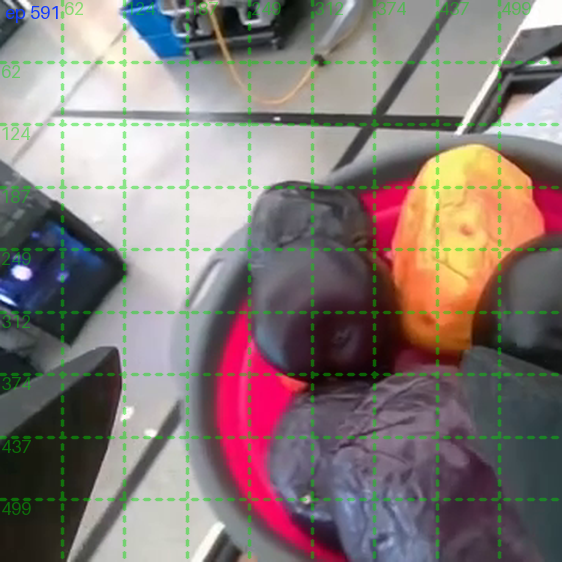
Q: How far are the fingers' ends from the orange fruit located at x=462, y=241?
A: 10.0 cm
